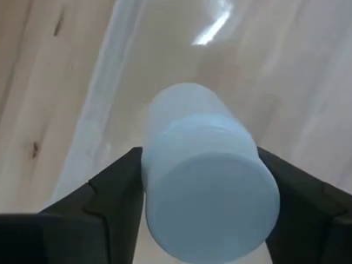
Operator: how far is the hand from the small white cylindrical pill bottle seen at column 203, row 181 at the finger tips
A) 0.3 in B) 0.7 in C) 1.5 in D) 3.1 in
Robot: C
